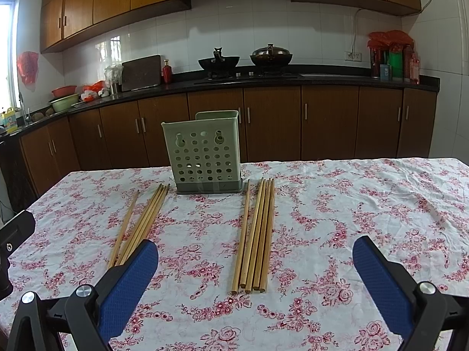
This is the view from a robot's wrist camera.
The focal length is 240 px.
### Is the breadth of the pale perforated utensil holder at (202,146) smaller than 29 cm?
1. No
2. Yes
2

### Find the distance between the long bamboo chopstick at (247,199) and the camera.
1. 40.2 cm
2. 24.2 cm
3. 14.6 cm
1

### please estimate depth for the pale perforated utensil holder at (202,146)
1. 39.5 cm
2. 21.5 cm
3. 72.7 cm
1

